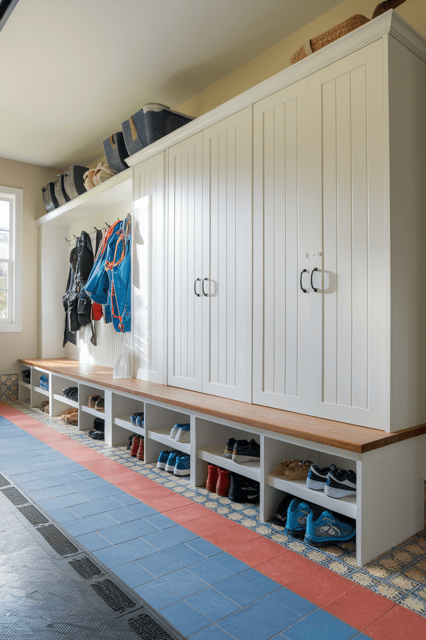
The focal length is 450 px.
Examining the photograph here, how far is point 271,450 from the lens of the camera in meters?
2.25

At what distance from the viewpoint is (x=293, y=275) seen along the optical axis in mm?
2387

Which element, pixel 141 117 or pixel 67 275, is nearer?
pixel 141 117

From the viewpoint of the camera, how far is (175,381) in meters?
3.32

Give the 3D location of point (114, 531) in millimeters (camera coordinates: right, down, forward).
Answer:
(-469, 1002, 2143)

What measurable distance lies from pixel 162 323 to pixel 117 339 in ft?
5.05

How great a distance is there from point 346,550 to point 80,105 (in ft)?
13.4

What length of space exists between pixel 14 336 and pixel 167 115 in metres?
3.59

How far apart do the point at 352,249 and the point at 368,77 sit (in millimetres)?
779

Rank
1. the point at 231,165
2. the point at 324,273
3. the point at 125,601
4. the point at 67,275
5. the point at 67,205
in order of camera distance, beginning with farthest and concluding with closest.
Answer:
the point at 67,275, the point at 67,205, the point at 231,165, the point at 324,273, the point at 125,601

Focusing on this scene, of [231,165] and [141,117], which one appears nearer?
[231,165]

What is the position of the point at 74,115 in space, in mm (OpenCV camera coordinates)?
(-1332, -1963, 4332)

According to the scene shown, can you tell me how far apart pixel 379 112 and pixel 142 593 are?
2.19m

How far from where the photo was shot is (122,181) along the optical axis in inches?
156

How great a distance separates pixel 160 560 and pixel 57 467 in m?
1.52

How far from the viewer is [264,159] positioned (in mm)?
2588

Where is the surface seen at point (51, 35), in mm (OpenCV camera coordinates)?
(-1119, -1968, 3121)

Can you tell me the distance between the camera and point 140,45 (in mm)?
3182

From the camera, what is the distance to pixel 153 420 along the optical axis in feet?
10.5

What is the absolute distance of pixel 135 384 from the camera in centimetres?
343

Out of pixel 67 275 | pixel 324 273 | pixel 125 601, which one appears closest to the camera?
pixel 125 601

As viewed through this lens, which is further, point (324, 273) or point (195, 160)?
point (195, 160)

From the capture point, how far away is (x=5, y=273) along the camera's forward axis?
225 inches
